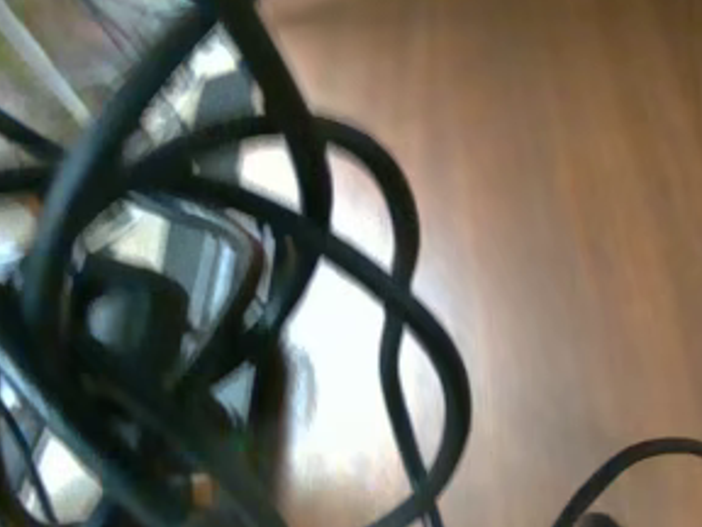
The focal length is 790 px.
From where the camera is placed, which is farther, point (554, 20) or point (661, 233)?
point (554, 20)

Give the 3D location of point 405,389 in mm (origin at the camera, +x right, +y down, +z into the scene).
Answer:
(36, 80, 505)

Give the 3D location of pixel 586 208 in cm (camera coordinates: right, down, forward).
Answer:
(16.6, -3.9, 54.8)

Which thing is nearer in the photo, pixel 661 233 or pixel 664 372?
pixel 664 372

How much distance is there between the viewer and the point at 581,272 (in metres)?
0.51

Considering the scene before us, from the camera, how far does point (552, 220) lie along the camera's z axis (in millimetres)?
551

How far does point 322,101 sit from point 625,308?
0.38m

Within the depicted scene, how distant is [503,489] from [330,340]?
17.1 centimetres

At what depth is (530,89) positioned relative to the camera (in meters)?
0.66

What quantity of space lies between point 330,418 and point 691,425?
220 mm

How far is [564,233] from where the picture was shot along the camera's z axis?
0.54 m

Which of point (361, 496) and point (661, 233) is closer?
point (361, 496)

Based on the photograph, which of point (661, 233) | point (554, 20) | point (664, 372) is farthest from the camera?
point (554, 20)

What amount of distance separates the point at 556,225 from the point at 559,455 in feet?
0.58

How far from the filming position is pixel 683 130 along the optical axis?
56.1 centimetres

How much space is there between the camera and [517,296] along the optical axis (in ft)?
1.71

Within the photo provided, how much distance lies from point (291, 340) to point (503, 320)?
0.15 meters

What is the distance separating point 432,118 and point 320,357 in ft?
0.81

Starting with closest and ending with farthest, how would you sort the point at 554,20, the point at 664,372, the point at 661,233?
the point at 664,372 → the point at 661,233 → the point at 554,20

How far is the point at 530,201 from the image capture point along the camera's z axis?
57.1 centimetres

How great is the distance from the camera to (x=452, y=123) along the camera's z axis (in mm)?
665

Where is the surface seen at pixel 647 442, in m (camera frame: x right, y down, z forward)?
(0.162, 0.098, 0.421)

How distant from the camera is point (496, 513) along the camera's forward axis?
0.43m
